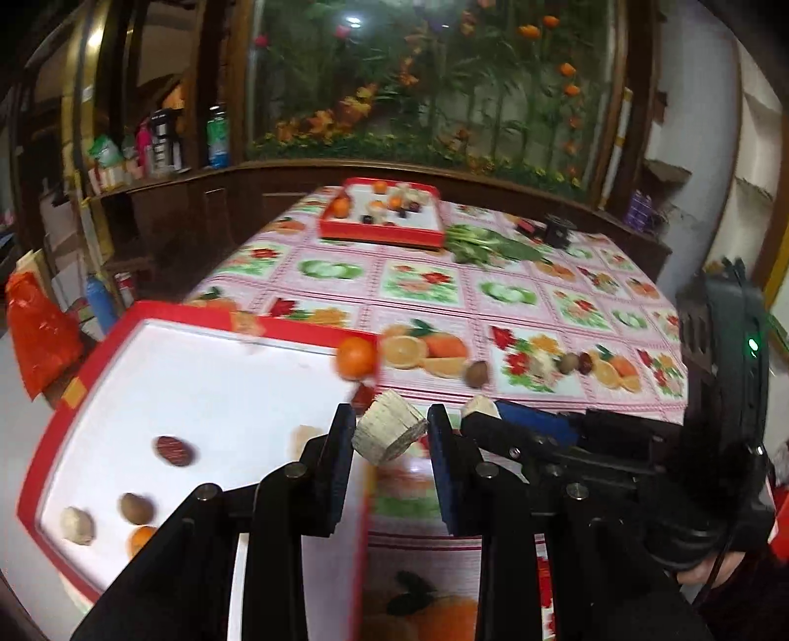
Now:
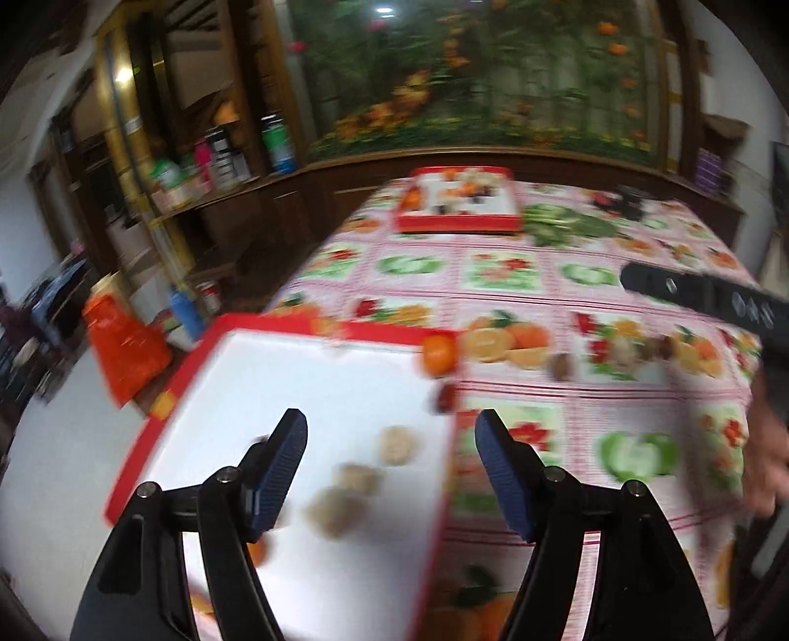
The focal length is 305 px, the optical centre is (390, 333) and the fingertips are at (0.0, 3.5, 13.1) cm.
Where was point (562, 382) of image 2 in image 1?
[478, 391]
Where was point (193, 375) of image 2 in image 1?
[104, 366]
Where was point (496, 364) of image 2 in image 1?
[411, 370]
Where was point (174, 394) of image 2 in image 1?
[84, 382]
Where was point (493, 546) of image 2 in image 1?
[419, 551]
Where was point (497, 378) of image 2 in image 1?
[412, 385]
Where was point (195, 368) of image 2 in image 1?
[107, 357]
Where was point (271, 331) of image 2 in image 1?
[186, 323]
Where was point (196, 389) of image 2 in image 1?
[106, 380]
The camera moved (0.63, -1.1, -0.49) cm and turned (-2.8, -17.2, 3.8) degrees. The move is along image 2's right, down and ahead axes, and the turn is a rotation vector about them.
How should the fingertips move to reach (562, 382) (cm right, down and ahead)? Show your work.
Same point in image 1: (478, 391)
Lens distortion: too large to triangulate
Estimated depth: about 23.0 cm
Right of the camera: about 14.8 cm
Down from the camera: about 4.2 cm
Offset = (right, down, depth) - fingertips = (14.8, 4.2, 23.0) - (0.0, 3.5, 13.1) = (14.8, 0.7, 9.9) cm
If I closed now, would that point be between the fingertips? no
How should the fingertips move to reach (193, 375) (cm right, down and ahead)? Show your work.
Same point in image 1: (104, 366)
Lens distortion: too large to triangulate
Estimated depth: about 26.5 cm
Right of the camera: about -20.4 cm
Down from the camera: about 4.4 cm
Offset = (right, down, depth) - fingertips = (-20.4, 4.4, 26.5) - (0.0, 3.5, 13.1) = (-20.4, 0.9, 13.4) cm
If I closed now, would that point be between the fingertips? no
